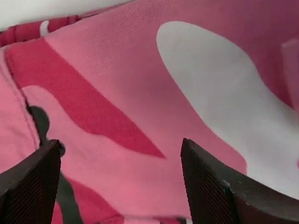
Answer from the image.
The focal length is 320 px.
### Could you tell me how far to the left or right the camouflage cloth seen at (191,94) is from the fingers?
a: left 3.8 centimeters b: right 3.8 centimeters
b

